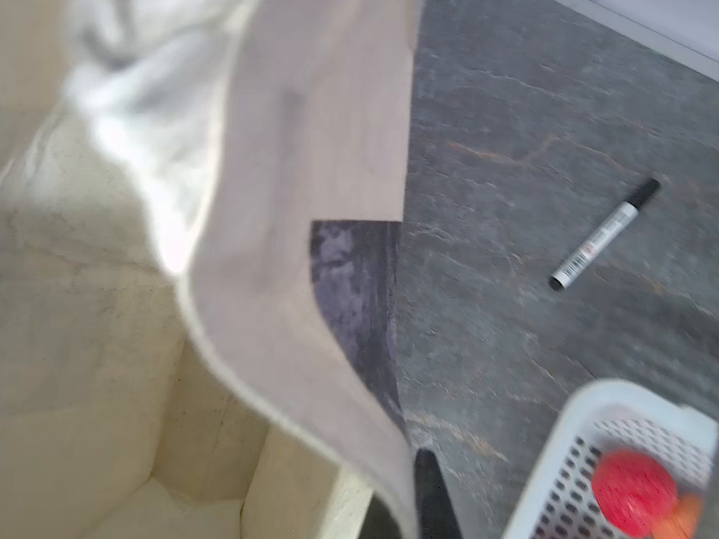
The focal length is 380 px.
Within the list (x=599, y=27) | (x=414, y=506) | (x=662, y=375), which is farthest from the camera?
(x=599, y=27)

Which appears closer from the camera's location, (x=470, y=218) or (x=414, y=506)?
(x=414, y=506)

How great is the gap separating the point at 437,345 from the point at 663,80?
0.340 metres

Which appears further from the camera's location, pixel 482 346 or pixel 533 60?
pixel 533 60

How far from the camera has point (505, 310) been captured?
0.343 m

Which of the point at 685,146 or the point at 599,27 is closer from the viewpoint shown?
the point at 685,146

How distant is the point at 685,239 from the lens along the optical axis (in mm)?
318

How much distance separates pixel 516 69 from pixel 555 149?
3.69 inches

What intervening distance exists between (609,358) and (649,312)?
5.5cm

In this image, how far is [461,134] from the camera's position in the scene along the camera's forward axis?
380mm

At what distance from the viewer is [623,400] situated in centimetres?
22.0

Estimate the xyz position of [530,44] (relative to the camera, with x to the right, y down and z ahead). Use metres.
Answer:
(0.184, -0.227, 0.380)

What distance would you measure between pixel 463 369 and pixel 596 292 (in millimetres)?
140

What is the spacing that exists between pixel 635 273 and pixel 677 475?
0.157 metres

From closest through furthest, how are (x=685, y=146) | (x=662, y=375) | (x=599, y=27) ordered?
(x=662, y=375) < (x=685, y=146) < (x=599, y=27)

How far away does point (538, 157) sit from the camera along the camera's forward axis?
1.179 feet

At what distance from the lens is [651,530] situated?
9.88 inches

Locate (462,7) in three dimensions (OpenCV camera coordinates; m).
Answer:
(0.116, -0.274, 0.403)

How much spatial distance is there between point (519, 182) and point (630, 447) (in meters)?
0.235

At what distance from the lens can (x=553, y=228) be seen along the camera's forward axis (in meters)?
0.345

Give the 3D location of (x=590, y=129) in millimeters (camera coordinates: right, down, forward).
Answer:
(234, -132, 352)

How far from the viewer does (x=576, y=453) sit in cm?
30.6

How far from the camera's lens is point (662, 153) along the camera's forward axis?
0.334 metres
